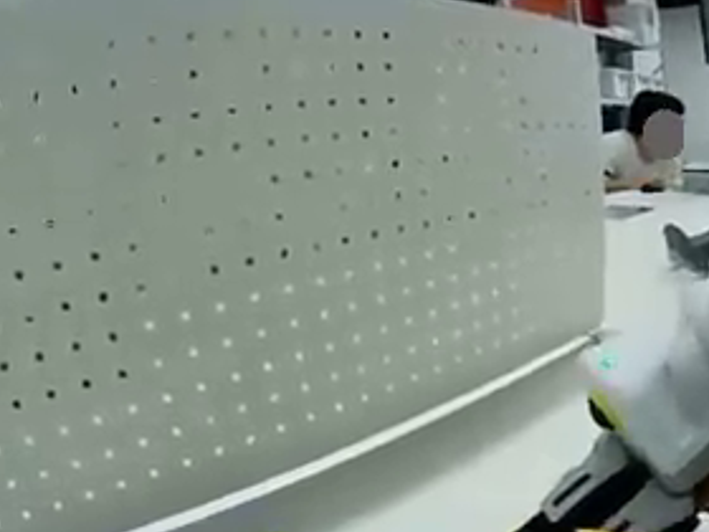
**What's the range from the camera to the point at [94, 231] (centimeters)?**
Its depth is about 30.4 cm.

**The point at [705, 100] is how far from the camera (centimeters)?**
I'd say 448.1 cm.

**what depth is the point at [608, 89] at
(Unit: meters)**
The point at [608, 89] sits about 3.665 m away.

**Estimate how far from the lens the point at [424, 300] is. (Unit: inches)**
It's roughly 17.6 in from the lens.

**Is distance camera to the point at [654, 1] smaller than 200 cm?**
no

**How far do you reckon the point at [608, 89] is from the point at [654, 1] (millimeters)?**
They're about 1855 mm apart.

